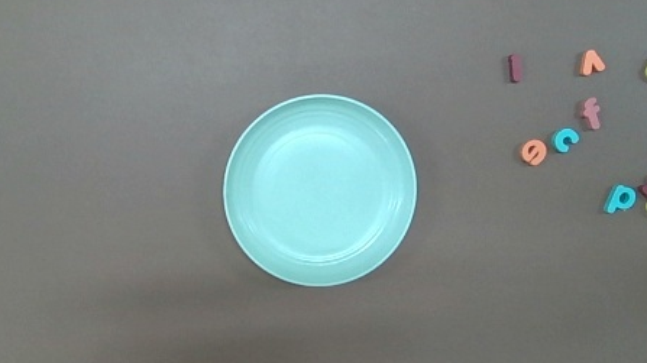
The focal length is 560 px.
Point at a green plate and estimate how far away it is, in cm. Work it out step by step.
Pixel: (319, 190)
Edges: (223, 190), (417, 190)
Size in pixels = 417 − 223 = 194 px
Actual size ≈ 19.8 cm
Depth = focal length × actual size / size in pixels = 560 × 19.8 / 194 = 57.2 cm
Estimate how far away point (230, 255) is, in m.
0.61
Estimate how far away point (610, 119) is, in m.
0.59
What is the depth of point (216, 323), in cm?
61.8
